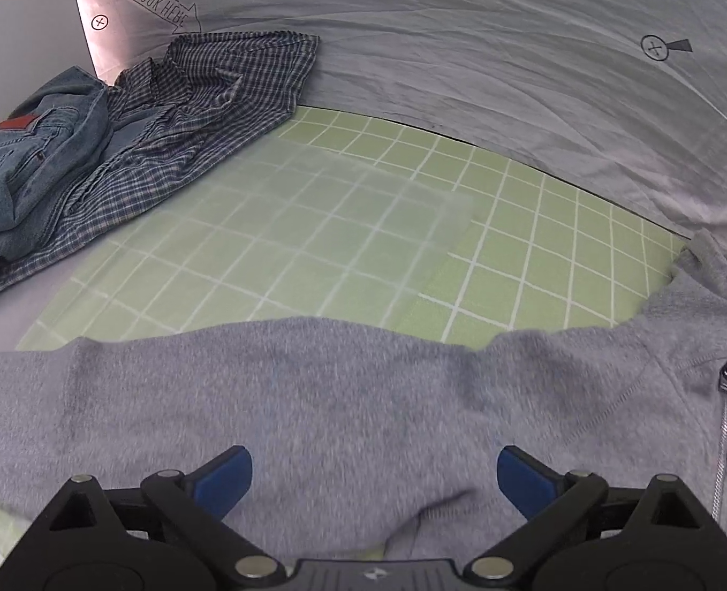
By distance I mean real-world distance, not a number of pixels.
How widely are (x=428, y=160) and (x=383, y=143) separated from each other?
0.169ft

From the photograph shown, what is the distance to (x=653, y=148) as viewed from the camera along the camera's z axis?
1.024 feet

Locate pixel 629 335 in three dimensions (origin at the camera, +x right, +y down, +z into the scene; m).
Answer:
(0.171, 0.019, 0.216)

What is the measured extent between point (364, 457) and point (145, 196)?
0.29 metres

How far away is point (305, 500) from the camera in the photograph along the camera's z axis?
173 millimetres

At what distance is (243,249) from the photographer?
0.29 m

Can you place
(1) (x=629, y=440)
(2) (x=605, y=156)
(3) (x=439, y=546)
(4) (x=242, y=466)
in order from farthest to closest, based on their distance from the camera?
(2) (x=605, y=156)
(1) (x=629, y=440)
(3) (x=439, y=546)
(4) (x=242, y=466)

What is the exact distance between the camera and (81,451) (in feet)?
0.60

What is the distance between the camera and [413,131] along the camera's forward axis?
40.3cm

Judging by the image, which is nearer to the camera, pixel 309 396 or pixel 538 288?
pixel 309 396

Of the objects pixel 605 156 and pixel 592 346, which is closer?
pixel 592 346

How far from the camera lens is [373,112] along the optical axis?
0.42 metres

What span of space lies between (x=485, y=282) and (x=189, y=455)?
219mm

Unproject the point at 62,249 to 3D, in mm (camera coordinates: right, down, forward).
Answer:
(-265, -52, 282)

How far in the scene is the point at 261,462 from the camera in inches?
7.29

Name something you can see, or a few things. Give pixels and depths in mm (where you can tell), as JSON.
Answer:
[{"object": "translucent plastic sheet", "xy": [322, 224], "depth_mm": 305}, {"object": "checked shirt", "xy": [188, 112]}, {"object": "zipper", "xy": [721, 438]}, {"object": "grey zip hoodie", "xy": [375, 390], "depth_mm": 206}, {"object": "green grid mat", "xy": [501, 250], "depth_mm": 295}]

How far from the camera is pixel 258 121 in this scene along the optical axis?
0.41 metres

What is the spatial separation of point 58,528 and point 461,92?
454 millimetres
